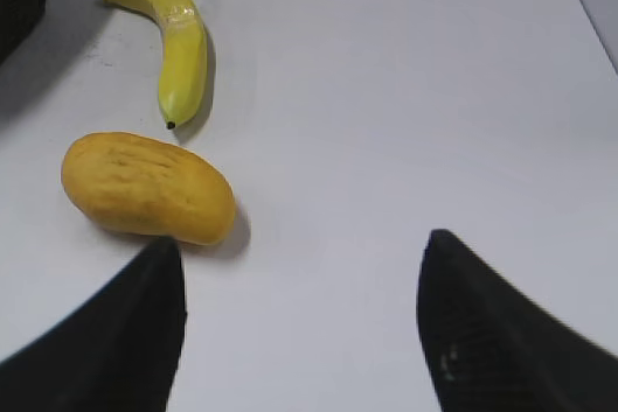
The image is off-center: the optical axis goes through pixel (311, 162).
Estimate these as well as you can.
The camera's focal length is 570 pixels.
### Find the displacement vector from the gripper fingertips to the banana, in inches, with components along the camera axes, x right, y down, z forward.
(-3.9, -4.5, 12.0)

### Estimate the offset from the camera to the mango in inches, expressed along x right, y down, z forward.
(-3.7, 0.6, 13.0)

